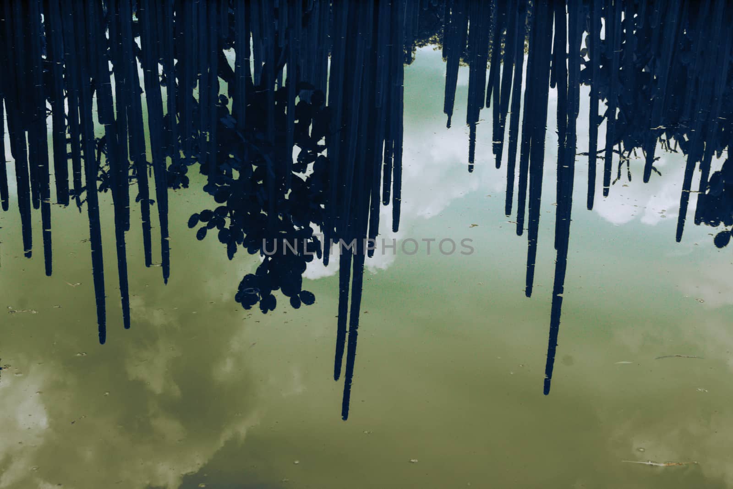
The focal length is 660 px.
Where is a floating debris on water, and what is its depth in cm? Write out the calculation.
Location: (662, 463)
Edge pixels: (621, 460), (698, 464)
Span in pixels = sqrt((698 - 621)**2 + (464 - 460)**2) = 77 px
Physical span ~ 24.0 cm
Distance from the camera = focal length * physical span / span in pixels = 660 * 24.0 / 77 = 205.7 cm
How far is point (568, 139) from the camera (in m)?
1.573
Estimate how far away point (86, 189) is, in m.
1.625
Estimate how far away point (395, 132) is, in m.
1.560
